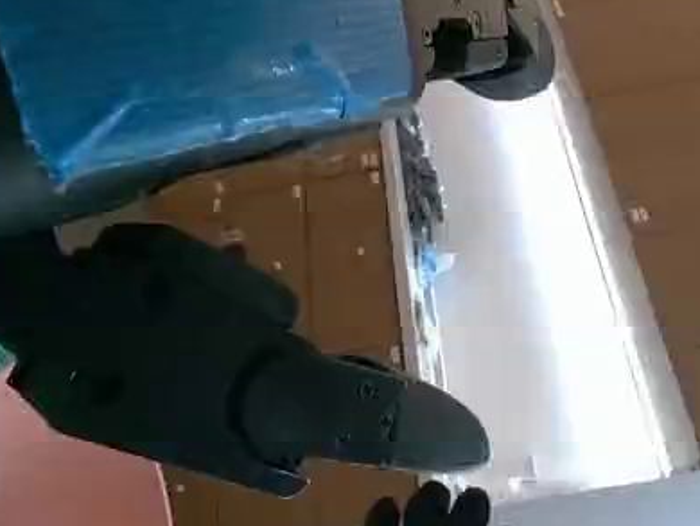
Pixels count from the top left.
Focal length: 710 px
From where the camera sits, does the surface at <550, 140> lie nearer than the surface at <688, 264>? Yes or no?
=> no
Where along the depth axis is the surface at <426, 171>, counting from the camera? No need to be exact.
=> 2.6 m
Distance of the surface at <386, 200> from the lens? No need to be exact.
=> 2.2 m
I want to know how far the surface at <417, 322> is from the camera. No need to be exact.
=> 2.0 m
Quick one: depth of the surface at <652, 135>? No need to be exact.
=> 2.1 m
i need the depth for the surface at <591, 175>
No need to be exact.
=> 2.2 m
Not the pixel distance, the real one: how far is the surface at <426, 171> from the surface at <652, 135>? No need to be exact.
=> 0.8 m
